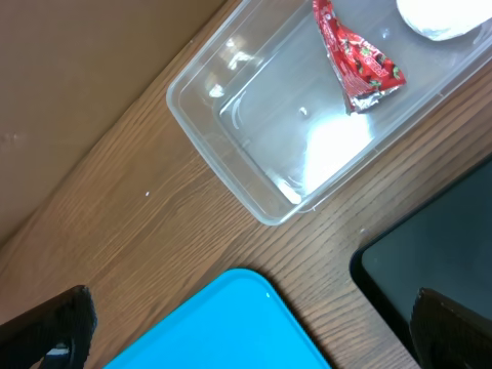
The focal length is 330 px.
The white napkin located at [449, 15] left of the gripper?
No.
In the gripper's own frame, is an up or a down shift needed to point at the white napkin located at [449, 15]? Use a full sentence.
To aim directly at the white napkin located at [449, 15], the end effector must shift, in its own frame, up.
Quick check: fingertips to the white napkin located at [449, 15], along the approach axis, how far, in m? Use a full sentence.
The axial distance from the jaws to the white napkin located at [449, 15] is 0.281 meters.
